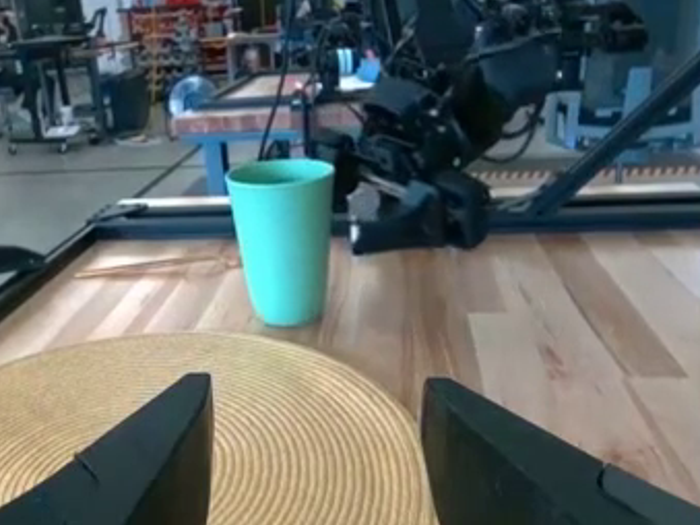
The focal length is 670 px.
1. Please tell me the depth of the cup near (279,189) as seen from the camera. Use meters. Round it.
Estimated at 0.49 meters.
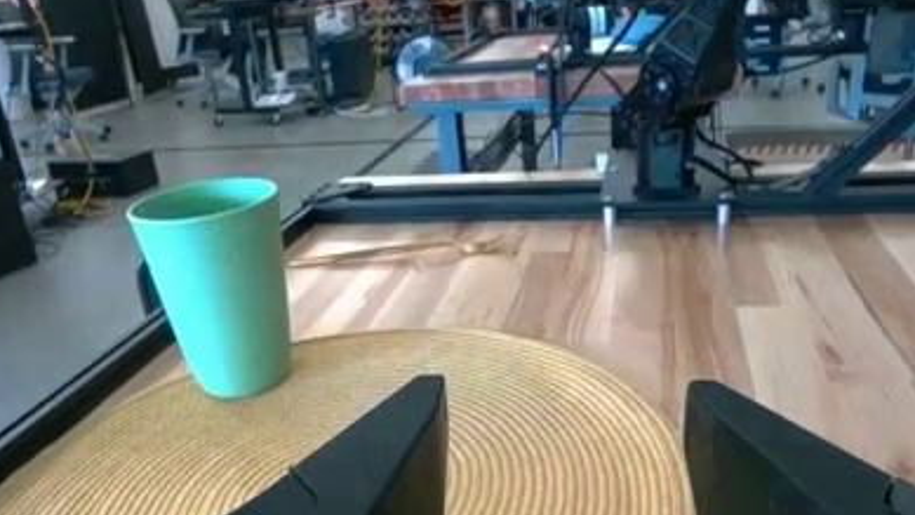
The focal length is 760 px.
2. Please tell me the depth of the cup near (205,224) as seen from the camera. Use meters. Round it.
Estimated at 0.42 meters.
